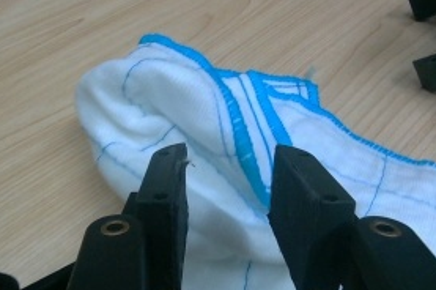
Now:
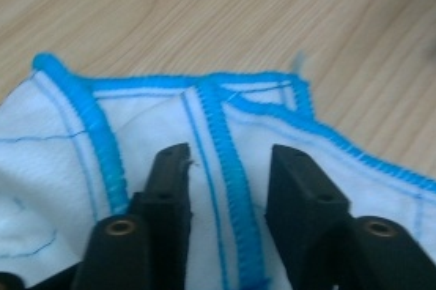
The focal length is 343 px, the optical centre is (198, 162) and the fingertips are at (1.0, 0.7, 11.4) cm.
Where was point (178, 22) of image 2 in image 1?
[226, 37]
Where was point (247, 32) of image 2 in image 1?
[275, 50]
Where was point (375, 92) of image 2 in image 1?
[359, 98]
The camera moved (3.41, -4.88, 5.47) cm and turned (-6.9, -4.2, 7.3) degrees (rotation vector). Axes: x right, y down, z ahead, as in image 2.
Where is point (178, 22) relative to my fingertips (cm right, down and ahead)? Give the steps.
In image 1: (226, 37)
Lens distortion: small
With the camera's turn undone = (226, 37) rotated by (6.9, 4.2, -7.3) degrees = (234, -18)
Parallax in x = 234 - 178 = 56 px
Pixels from centre = 234 - 198 = 36 px
Depth = (focal length · move right - pixels from centre · move ahead) / parallax = (343 · 3.41 - 36 · 5.47) / 56 = (1169.63 - 196.92) / 56 = 972.71 / 56 = 17.4 cm
Right of the camera = (x - centre x) · depth / focal length = (178 - 198) · 17.4 / 343 = -1.0 cm
Down from the camera = (y - centre y) · depth / focal length = (22 - 162) · 17.4 / 343 = -7.1 cm
From the fingertips = (right, down, depth) - fingertips = (-1.0, -7.1, 17.4) - (1.0, 0.7, 11.4) = (-2.0, -7.8, 6.0) cm
Would the fingertips close on that exact spot? no
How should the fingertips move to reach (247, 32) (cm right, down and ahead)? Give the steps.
In image 1: (275, 50)
Lens distortion: small
With the camera's turn undone = (275, 50) rotated by (6.9, 4.2, -7.3) degrees = (288, -12)
Parallax in y = -12 - 32 = -44 px
Pixels from centre = -12 - 162 = -174 px
Depth = (focal length · move down - pixels from centre · move ahead) / parallax = (343 · (-4.88) - (-174) · 5.47) / (-44) = (-1673.84 - (-951.78)) / (-44) = -722.06 / (-44) = 16.4 cm
Right of the camera = (x - centre x) · depth / focal length = (247 - 198) · 16.4 / 343 = 2.3 cm
Down from the camera = (y - centre y) · depth / focal length = (32 - 162) · 16.4 / 343 = -6.2 cm
From the fingertips = (right, down, depth) - fingertips = (2.3, -6.2, 16.4) - (1.0, 0.7, 11.4) = (1.3, -6.9, 5.0) cm
Would the fingertips close on that exact spot? no
